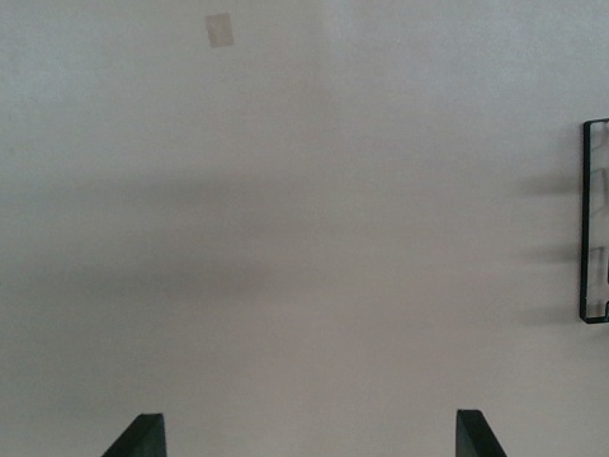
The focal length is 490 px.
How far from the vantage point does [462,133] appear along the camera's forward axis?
49.4 cm

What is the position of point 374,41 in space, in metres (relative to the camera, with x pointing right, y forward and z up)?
(0.069, 0.479, 0.183)

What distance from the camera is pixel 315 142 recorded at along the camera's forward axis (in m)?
0.507

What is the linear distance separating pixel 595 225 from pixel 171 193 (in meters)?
0.455

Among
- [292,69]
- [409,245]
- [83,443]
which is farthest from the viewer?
[83,443]

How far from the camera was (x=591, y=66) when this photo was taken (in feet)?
1.535

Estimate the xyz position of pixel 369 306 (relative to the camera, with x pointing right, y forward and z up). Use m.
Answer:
(0.074, 0.546, -0.087)

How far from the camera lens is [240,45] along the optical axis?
49.0 cm

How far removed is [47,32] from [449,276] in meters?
0.478

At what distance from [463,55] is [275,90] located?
7.47 inches

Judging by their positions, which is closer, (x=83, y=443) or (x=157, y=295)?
(x=157, y=295)

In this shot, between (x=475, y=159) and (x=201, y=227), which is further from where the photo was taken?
(x=201, y=227)

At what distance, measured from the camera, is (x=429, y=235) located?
1.711ft

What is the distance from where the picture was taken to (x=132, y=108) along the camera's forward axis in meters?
0.512

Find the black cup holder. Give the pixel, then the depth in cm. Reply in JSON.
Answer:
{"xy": [600, 222], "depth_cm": 50.4}

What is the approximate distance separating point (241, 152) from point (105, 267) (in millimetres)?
199

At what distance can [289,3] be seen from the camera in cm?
47.7

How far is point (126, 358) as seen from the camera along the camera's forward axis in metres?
0.582
